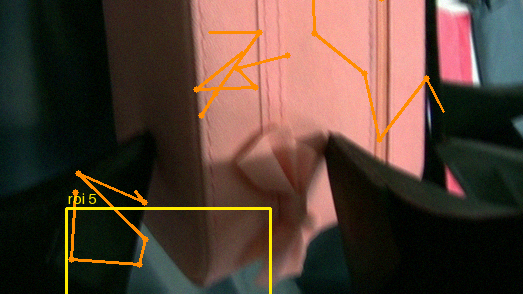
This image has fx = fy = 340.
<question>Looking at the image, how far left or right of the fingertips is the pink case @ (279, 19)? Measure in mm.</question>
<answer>16 mm to the right</answer>
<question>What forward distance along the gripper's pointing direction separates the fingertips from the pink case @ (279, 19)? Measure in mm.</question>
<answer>About 26 mm</answer>
